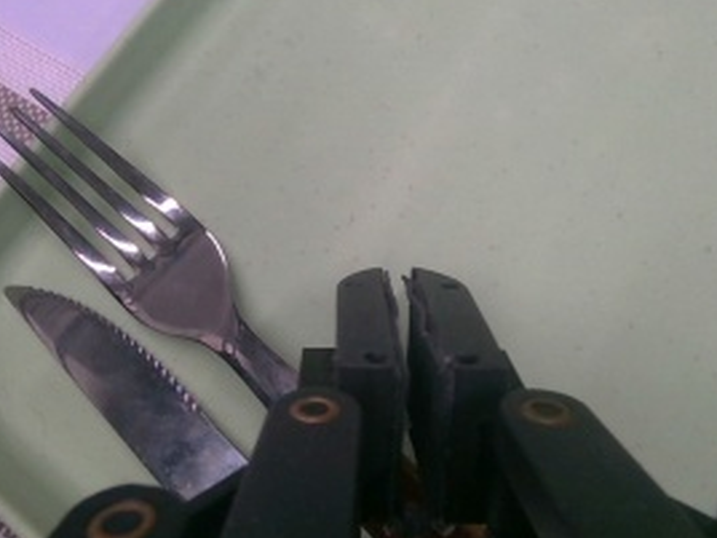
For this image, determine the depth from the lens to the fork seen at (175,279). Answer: about 124 mm
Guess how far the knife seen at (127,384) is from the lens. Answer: about 118 mm
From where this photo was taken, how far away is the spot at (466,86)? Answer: about 132 mm
